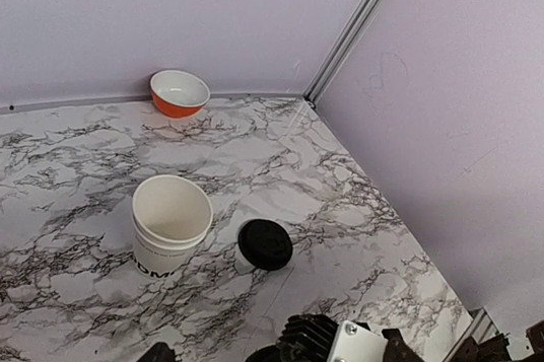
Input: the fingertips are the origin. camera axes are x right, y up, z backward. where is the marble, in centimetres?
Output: -26.4, -9.9, -23.2
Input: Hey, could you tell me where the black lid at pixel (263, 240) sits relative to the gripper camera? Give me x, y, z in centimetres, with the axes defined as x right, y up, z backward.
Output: -1.8, -9.0, -51.3
